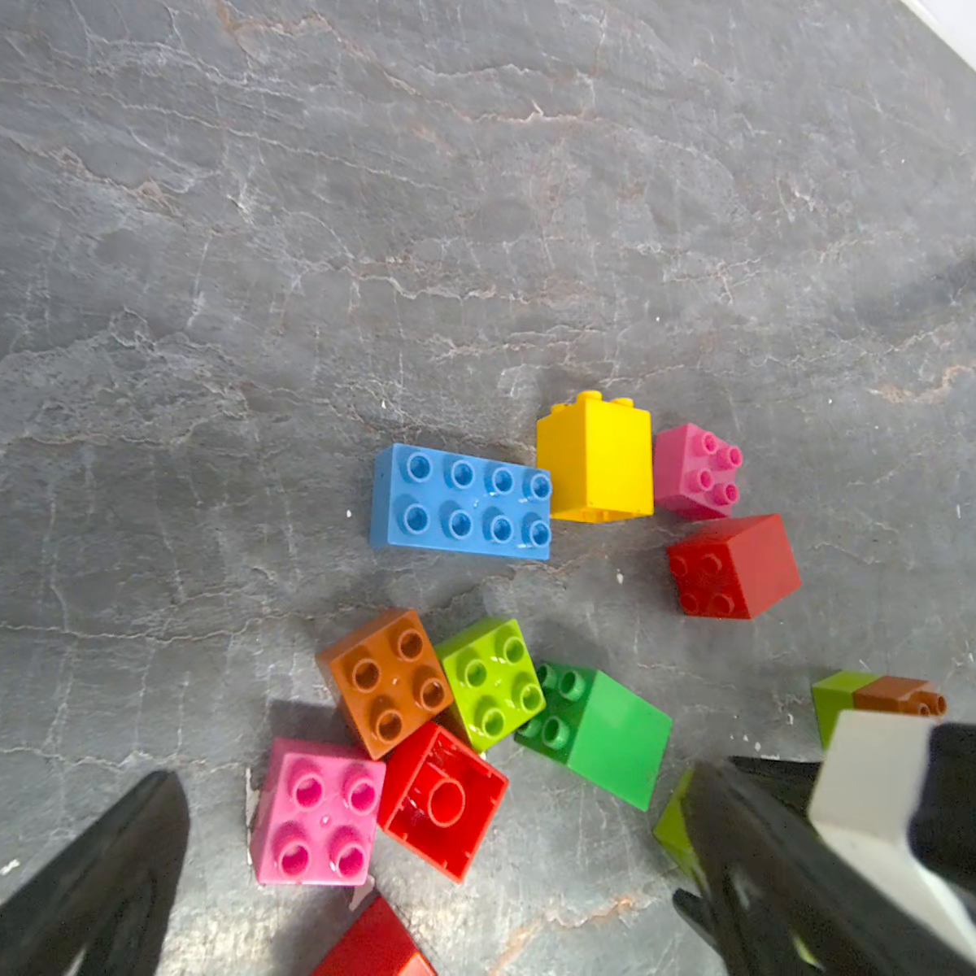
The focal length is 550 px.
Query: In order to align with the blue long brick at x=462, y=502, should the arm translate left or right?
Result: Right.
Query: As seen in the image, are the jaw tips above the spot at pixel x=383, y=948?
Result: Yes.
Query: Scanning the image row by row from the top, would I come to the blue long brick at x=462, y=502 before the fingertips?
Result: Yes.
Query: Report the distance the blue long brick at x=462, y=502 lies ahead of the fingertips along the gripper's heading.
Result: 0.103 metres.
